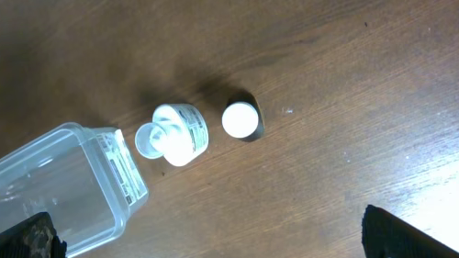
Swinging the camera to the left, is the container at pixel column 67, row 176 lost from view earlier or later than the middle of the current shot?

Later.

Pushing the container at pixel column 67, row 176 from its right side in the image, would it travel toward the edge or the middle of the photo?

The edge.

